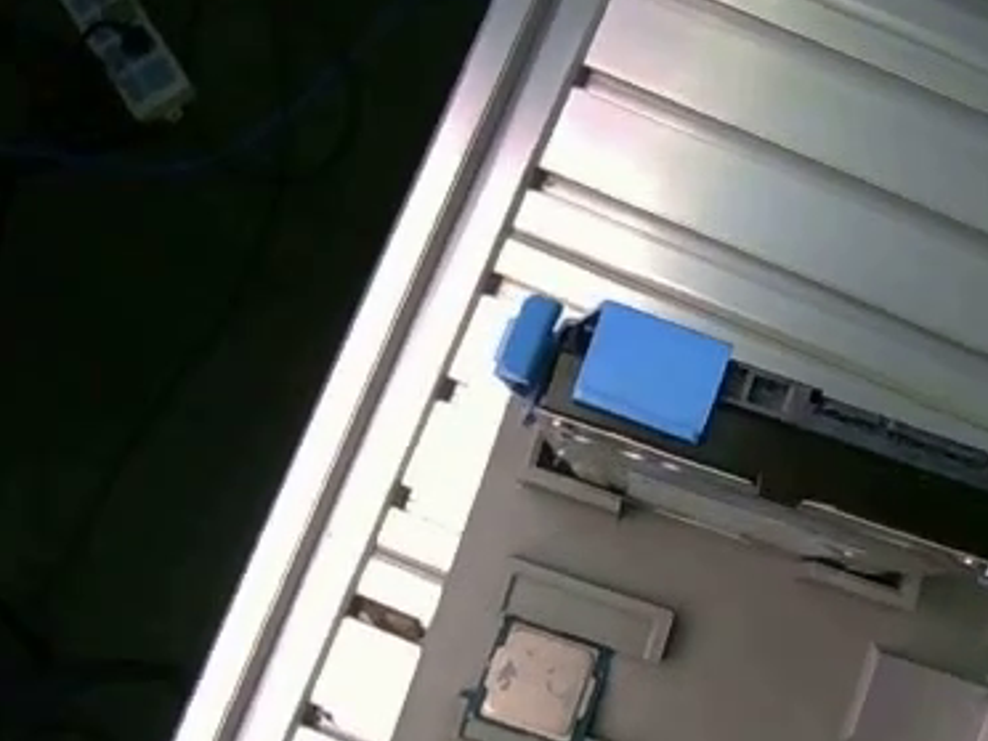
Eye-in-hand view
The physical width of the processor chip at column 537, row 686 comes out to 35mm.
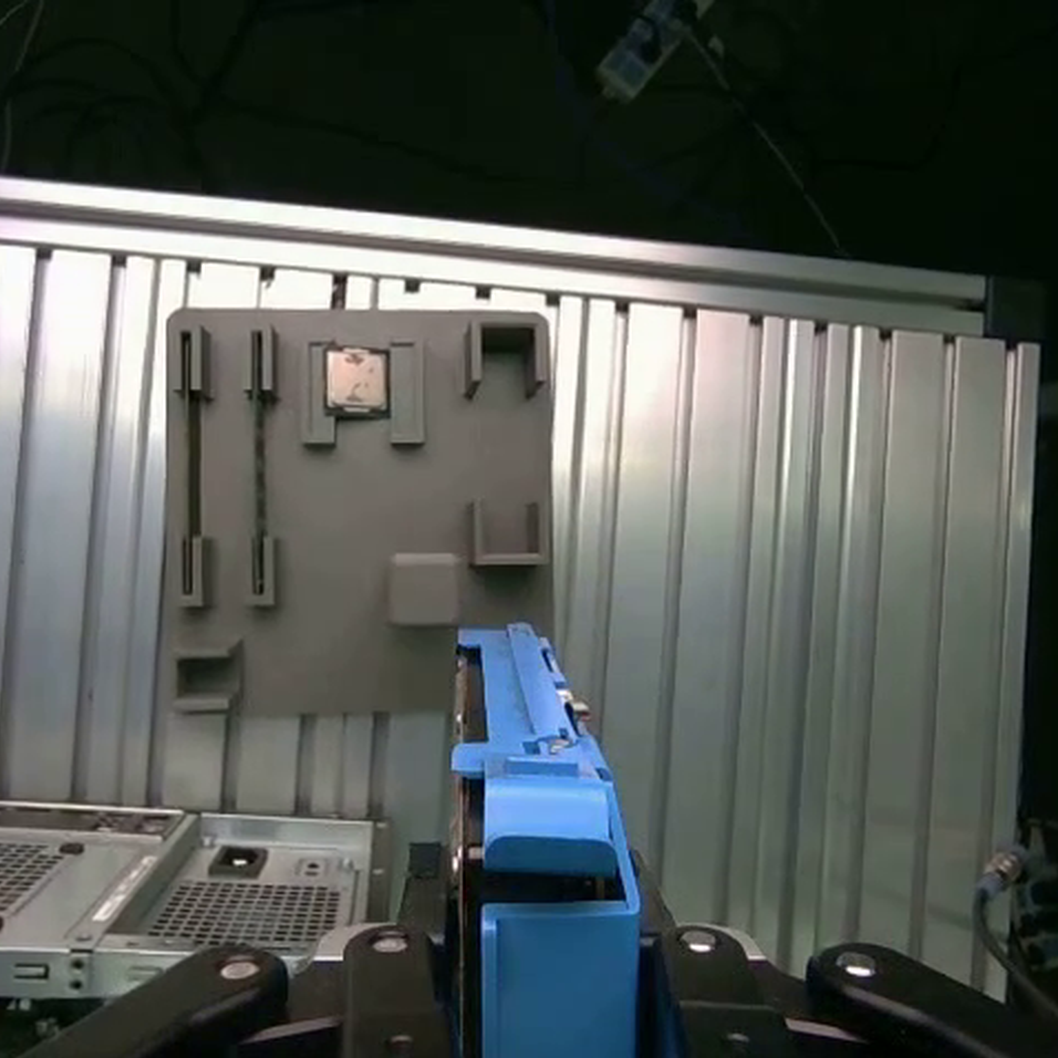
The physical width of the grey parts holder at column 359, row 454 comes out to 202mm.
